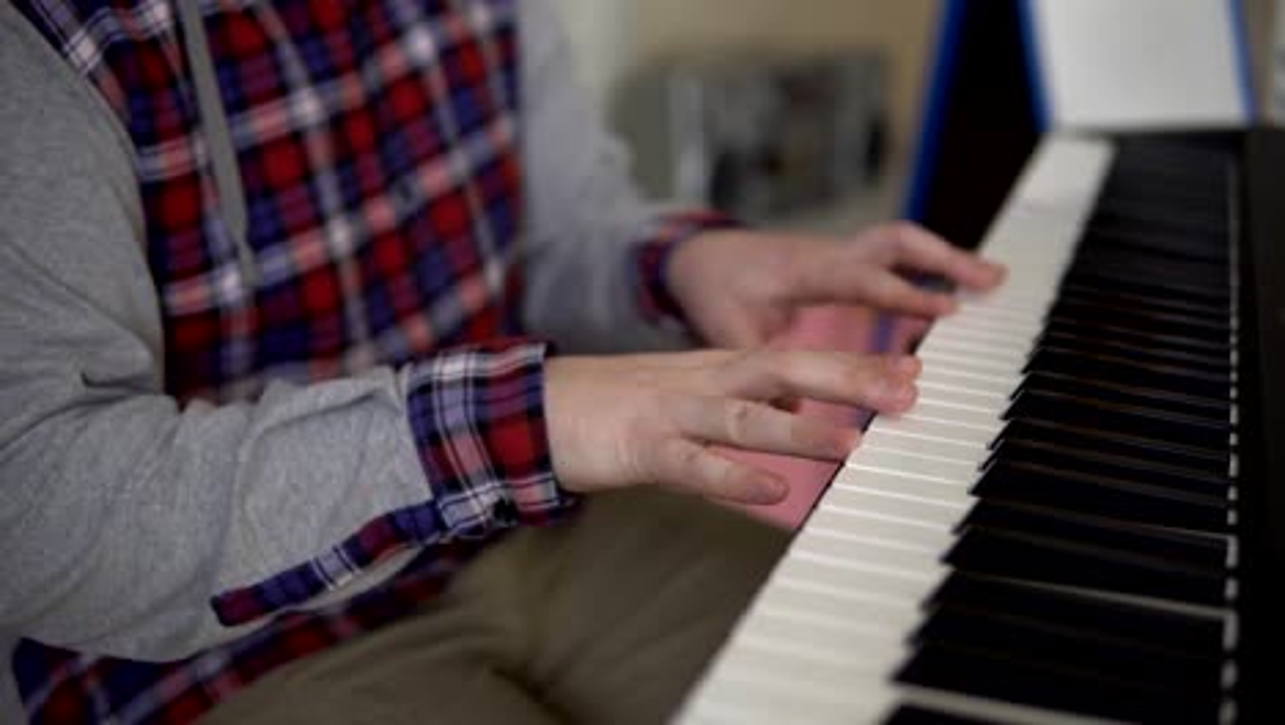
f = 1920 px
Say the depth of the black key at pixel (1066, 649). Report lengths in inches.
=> ~23.2 in
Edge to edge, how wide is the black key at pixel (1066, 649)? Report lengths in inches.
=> ~0.5 in
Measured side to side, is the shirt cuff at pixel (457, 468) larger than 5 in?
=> no
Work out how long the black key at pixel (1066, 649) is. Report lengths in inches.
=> ~3.6 in
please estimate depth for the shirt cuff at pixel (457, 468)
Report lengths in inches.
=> ~28.7 in
